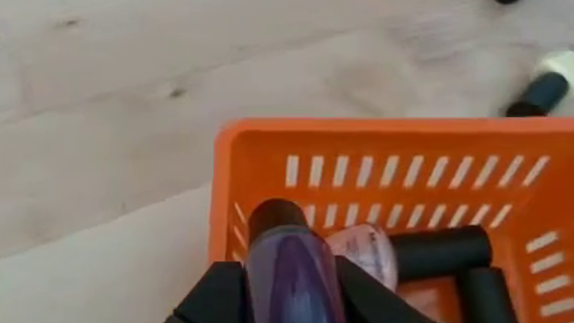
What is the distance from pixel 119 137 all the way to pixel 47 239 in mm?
45

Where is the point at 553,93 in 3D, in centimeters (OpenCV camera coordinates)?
(12.1, -3.1, 23.6)

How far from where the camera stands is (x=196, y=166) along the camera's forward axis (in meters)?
0.178

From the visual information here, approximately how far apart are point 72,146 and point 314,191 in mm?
87

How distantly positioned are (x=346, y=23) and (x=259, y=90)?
0.063 m

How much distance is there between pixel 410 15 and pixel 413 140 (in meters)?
0.141

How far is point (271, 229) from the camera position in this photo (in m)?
0.094

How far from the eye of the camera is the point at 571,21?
0.294m

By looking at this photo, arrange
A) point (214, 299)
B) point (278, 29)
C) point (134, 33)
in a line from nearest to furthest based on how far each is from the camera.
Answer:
point (214, 299) → point (134, 33) → point (278, 29)

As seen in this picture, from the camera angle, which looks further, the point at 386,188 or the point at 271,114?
the point at 271,114

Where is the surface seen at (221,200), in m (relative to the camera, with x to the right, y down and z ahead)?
(-0.016, 0.009, 0.114)

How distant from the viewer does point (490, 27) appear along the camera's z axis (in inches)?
10.58

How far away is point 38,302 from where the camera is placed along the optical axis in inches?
5.51

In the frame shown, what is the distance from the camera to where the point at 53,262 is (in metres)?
0.147

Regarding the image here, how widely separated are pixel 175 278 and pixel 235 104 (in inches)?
2.95

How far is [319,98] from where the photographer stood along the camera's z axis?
211mm

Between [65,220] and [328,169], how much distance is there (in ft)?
0.287

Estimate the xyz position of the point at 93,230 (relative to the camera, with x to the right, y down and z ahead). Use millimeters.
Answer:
(-64, 23, 155)

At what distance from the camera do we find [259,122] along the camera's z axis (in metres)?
0.126

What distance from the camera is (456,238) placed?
16.4 cm

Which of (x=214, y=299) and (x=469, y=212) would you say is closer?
(x=214, y=299)

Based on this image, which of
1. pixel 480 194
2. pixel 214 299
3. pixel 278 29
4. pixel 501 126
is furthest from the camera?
pixel 278 29

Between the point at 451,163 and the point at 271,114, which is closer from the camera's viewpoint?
the point at 451,163
